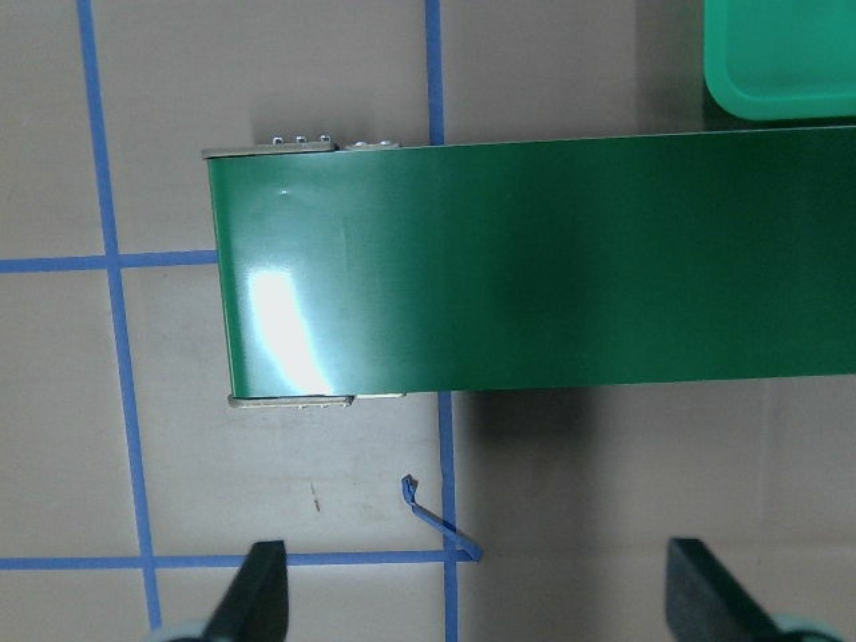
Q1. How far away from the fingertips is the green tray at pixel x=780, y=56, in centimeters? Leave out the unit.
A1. 41.8

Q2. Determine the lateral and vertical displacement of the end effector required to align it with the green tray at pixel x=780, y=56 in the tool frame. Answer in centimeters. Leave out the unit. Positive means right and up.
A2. [22.5, 21.1]

